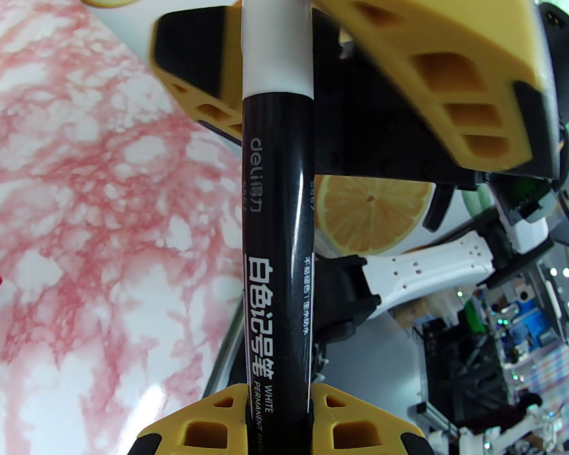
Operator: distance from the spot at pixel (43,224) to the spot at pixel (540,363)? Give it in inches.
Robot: Around 136.8 inches, point to point.
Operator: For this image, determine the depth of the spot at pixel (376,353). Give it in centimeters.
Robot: Looks like 61.1 centimeters.
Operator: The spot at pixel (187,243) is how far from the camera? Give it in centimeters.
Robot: I'd estimate 39.2 centimeters.
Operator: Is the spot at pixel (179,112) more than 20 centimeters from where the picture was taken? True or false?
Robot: true
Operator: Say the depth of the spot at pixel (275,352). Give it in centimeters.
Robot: Close to 6.2 centimeters.
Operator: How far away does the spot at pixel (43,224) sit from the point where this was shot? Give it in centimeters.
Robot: It's about 24.8 centimeters away.
